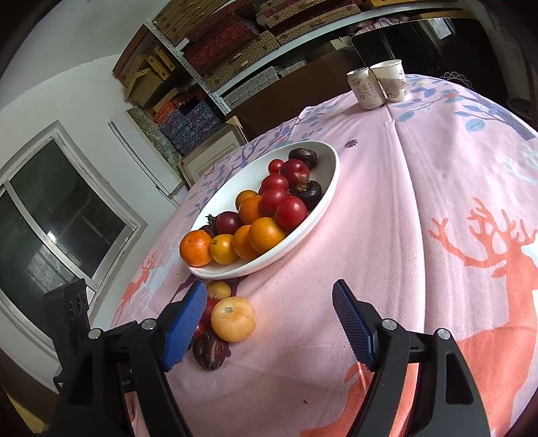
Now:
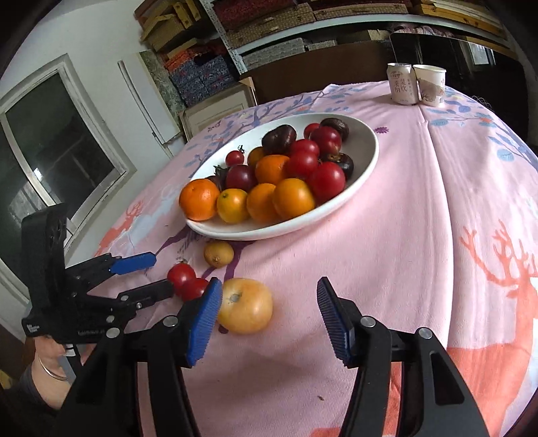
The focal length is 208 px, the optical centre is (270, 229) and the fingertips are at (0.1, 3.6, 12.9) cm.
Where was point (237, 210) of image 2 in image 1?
[226, 252]
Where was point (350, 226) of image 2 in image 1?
[323, 245]
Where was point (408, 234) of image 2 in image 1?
[376, 240]
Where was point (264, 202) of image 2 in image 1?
[244, 242]
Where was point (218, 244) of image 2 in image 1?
[215, 284]
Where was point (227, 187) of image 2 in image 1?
[218, 233]
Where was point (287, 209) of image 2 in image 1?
[261, 244]
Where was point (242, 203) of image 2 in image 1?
[230, 246]
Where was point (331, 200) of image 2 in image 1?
[296, 227]
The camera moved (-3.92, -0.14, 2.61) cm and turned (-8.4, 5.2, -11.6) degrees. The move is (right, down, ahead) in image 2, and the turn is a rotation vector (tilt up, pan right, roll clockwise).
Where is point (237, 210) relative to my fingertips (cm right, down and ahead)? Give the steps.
Same point in image 1: (226, 252)
Lens distortion: small
Corrected for the turn = (226, 252) rotated by (8.4, -5.2, 11.6) degrees = (205, 210)
Parallax in x = 205 − 237 = -32 px
Pixels from centre = 205 − 270 = -65 px
Depth = (focal length × move right − pixels from centre × move ahead) / parallax = (208 × (-3.92) − (-65) × 2.61) / (-32) = (-815.36 − (-169.65)) / (-32) = -645.71 / (-32) = 20.2 cm
Right of the camera = (x − centre x) × depth / focal length = (237 − 270) × 20.2 / 208 = -3.2 cm
Down from the camera = (y − centre y) × depth / focal length = (210 − 229) × 20.2 / 208 = -1.8 cm
Offset = (right, down, depth) − fingertips = (-3.2, -1.8, 20.2) − (0.1, 3.6, 12.9) = (-3.3, -5.4, 7.3) cm
Between the fingers? no
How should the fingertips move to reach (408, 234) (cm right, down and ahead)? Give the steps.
Same point in image 1: (376, 240)
Lens distortion: too large to triangulate
Depth ≈ 14.2 cm
Right of the camera ≈ 11.2 cm
Down from the camera ≈ 0.4 cm
Offset = (right, down, depth) − fingertips = (11.2, 0.4, 14.2) − (0.1, 3.6, 12.9) = (11.1, -3.2, 1.3) cm
Between the fingers? no
